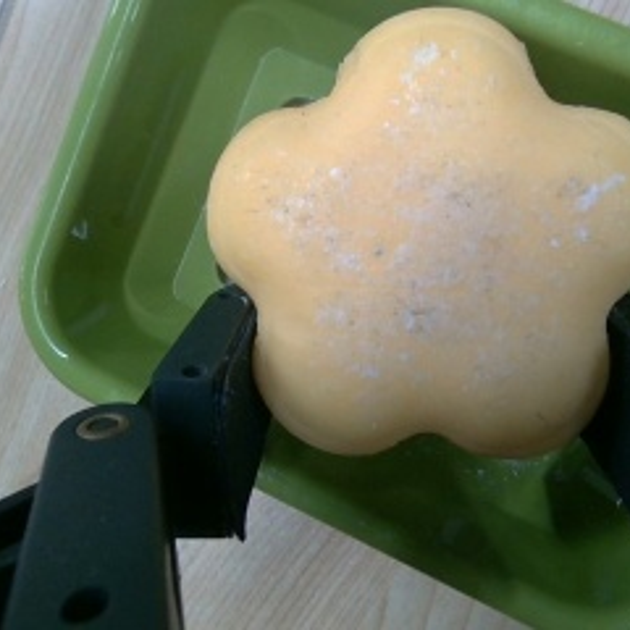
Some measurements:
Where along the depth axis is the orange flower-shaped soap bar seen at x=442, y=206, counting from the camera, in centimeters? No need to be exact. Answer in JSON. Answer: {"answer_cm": 6}
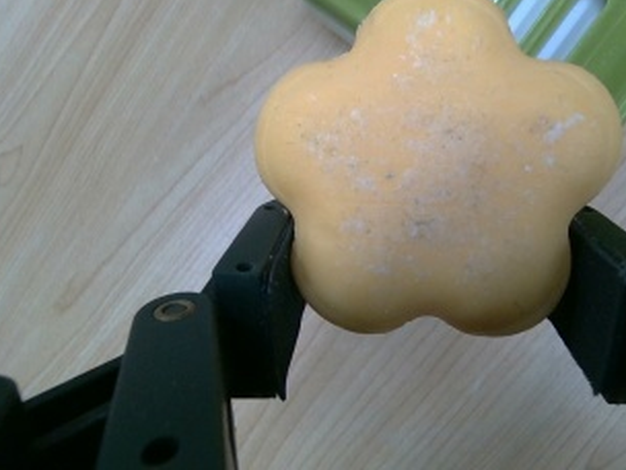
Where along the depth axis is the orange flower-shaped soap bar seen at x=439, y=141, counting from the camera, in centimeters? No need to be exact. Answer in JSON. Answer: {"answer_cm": 6}
